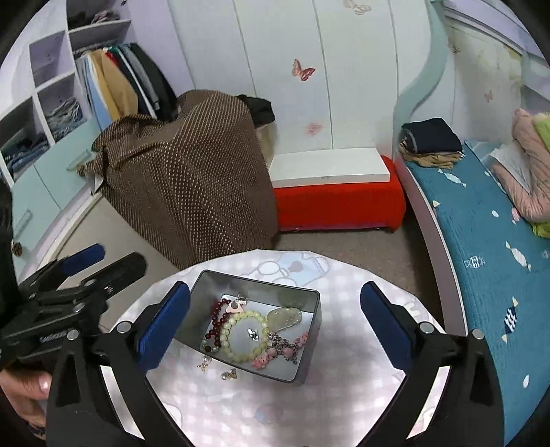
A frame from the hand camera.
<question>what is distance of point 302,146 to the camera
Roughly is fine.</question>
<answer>Looks like 1208 millimeters.</answer>
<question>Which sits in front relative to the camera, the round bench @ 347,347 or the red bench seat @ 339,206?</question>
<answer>The nearer one is the round bench.</answer>
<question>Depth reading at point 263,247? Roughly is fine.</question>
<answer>Roughly 945 millimeters.</answer>
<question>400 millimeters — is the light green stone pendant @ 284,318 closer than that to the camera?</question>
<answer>Yes.</answer>
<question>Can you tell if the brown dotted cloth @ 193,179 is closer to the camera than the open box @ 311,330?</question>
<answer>No.</answer>
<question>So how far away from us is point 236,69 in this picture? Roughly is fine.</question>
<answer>That's 914 millimeters.</answer>
